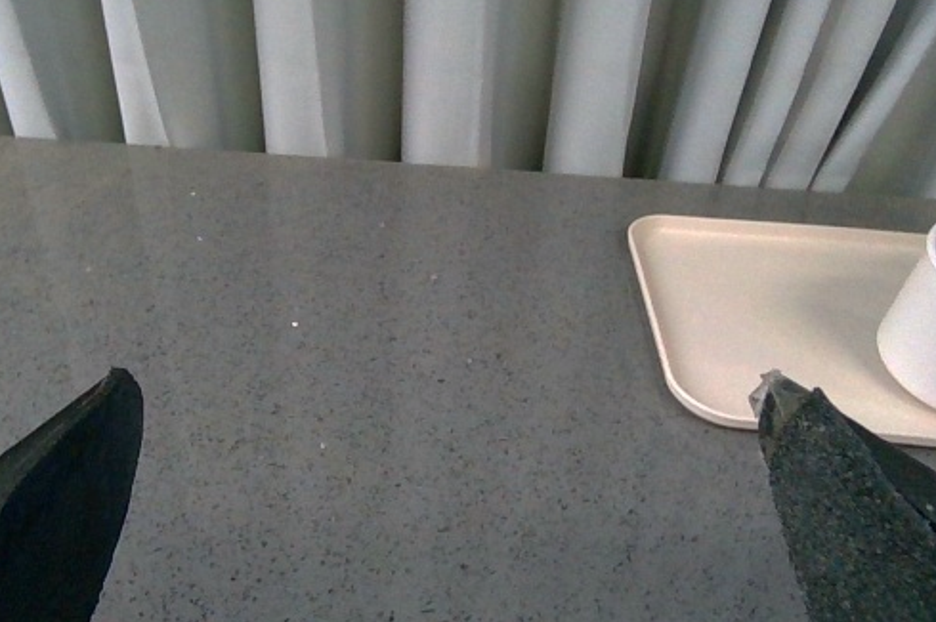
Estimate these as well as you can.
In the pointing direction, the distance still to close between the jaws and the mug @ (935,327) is 10 inches.
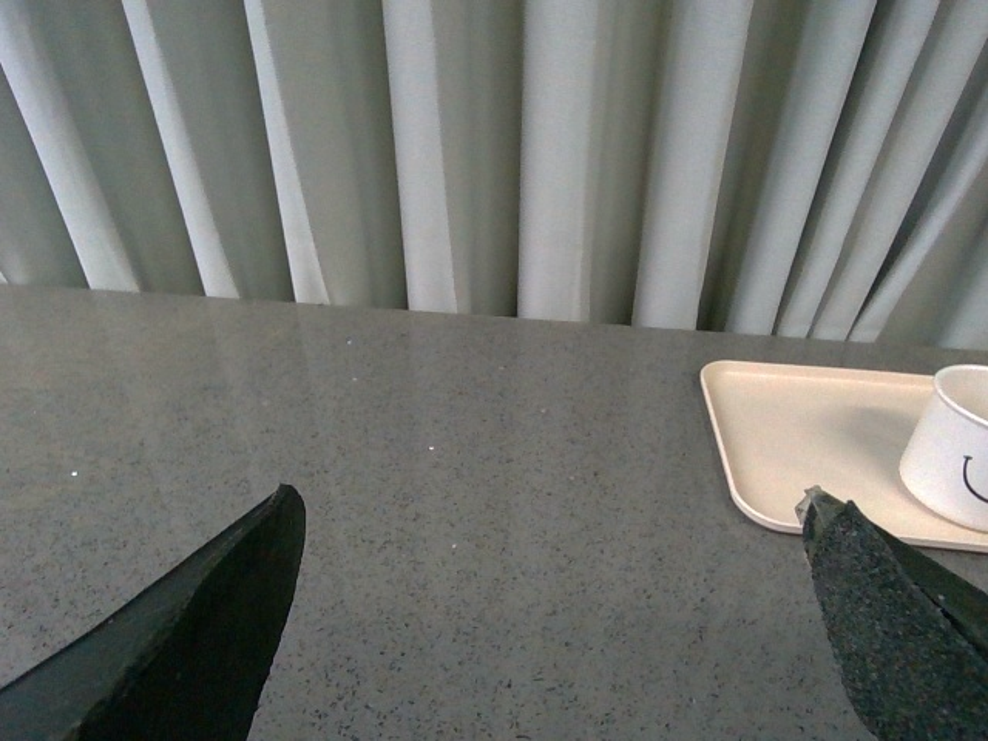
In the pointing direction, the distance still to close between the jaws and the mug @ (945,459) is 10 inches.
